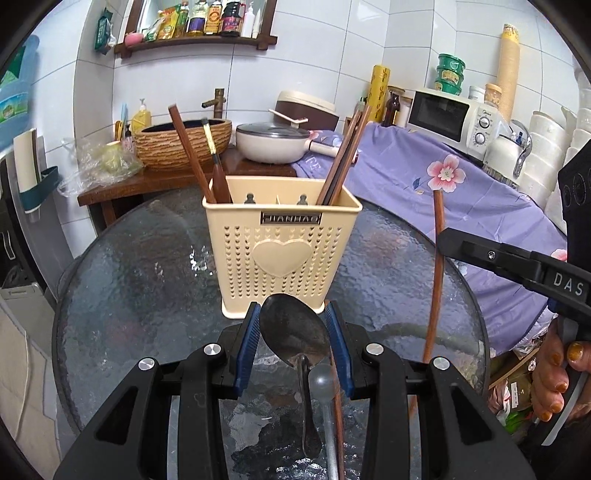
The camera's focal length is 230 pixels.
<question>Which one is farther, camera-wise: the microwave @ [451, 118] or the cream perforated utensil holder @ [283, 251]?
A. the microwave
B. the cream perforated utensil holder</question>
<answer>A.</answer>
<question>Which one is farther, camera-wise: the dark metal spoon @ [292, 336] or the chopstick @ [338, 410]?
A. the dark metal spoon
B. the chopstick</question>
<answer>B.</answer>
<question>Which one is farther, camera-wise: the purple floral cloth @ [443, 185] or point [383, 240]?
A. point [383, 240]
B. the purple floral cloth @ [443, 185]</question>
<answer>B.</answer>
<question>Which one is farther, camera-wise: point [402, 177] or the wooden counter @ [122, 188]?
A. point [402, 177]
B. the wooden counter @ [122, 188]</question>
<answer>A.</answer>
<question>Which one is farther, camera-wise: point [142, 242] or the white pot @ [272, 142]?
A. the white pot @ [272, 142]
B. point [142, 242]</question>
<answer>A.</answer>
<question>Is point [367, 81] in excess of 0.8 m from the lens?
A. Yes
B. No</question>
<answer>A.</answer>
